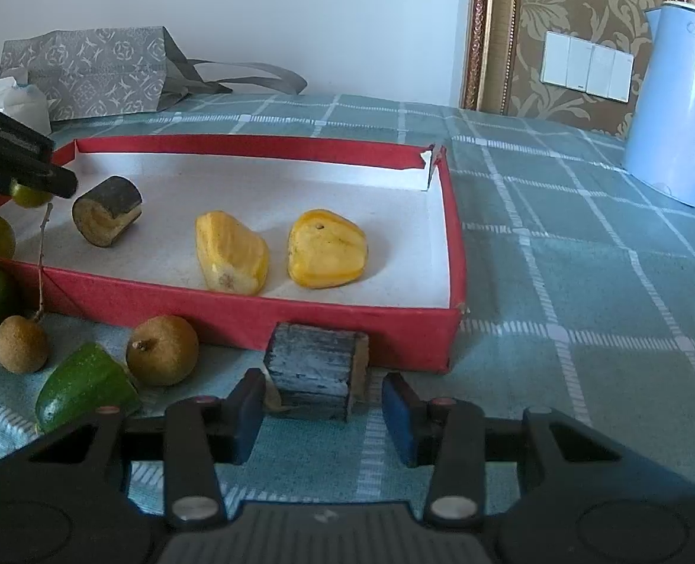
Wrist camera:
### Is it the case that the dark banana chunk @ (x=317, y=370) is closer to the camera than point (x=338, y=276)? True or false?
True.

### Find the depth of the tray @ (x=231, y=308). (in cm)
About 16.7 cm.

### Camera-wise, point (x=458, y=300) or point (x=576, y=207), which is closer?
Point (x=458, y=300).

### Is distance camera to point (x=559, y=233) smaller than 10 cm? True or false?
False.

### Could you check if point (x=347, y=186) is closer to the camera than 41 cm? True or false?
True.

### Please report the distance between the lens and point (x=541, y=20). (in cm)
About 56.1 cm.

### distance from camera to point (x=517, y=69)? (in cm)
About 61.3 cm.

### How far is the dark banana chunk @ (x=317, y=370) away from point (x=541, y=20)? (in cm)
About 69.4 cm.

